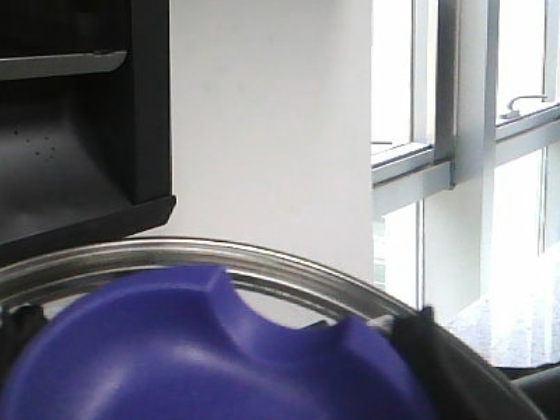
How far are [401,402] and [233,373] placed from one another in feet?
0.073

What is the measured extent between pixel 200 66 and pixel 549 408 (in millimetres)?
397

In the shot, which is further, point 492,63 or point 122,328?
point 492,63

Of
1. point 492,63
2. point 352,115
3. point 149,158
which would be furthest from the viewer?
point 492,63

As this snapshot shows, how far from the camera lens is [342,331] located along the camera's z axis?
0.100 m

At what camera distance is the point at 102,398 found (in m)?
0.090

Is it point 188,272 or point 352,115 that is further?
point 352,115

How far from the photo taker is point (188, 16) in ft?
1.823

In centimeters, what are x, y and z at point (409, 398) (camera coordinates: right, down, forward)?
(1.7, 2.4, 9.3)

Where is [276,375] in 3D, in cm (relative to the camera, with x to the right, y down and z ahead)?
(-0.1, 2.3, 9.7)

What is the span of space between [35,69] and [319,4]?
37.0cm

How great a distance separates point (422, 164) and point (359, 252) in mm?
915

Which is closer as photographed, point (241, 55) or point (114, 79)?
point (114, 79)

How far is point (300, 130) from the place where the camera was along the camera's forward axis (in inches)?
27.66

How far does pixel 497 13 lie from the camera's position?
5.340ft

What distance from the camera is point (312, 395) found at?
9.6 cm

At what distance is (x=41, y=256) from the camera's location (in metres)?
0.174

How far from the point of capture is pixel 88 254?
0.177 meters

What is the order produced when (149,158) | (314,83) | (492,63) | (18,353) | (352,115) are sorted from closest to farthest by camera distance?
(18,353), (149,158), (314,83), (352,115), (492,63)

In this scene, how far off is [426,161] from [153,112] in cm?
132.7

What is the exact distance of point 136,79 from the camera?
435mm

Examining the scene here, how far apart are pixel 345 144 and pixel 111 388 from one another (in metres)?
0.692

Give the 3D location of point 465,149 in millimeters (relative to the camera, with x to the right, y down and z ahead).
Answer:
(454, -152, 1742)
